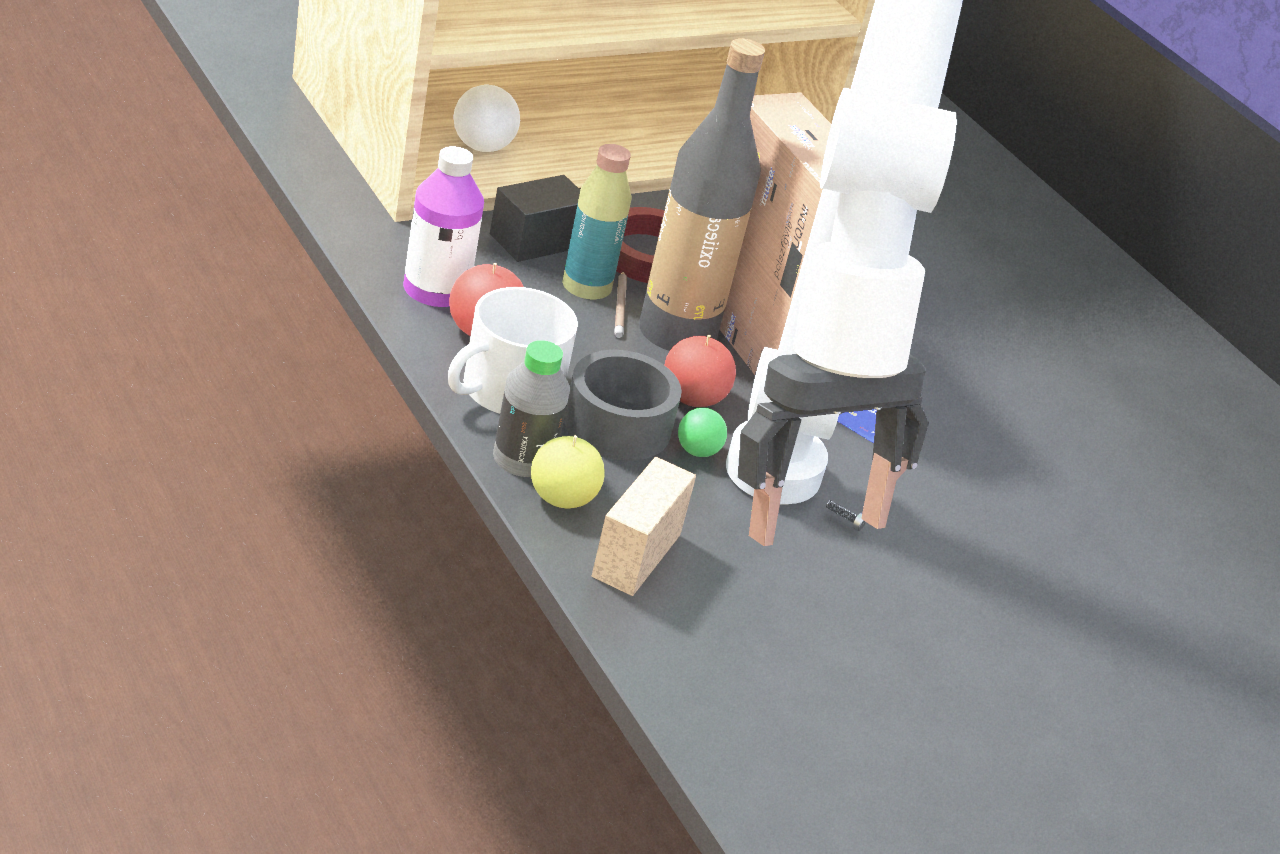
what is distance of the mug at (513, 324) to the camera
A rough figure will do.
=> Estimated at 1.7 meters.
4 meters — is the bottle at (599, 225) closer than that to the camera?
=> yes
Is the spot at pixel (600, 142) nearer than 1.3 meters to the camera or not?
=> no
Which is farther out, the spot at pixel (138, 60) or the spot at pixel (666, 310)?
=> The more distant is the spot at pixel (138, 60).
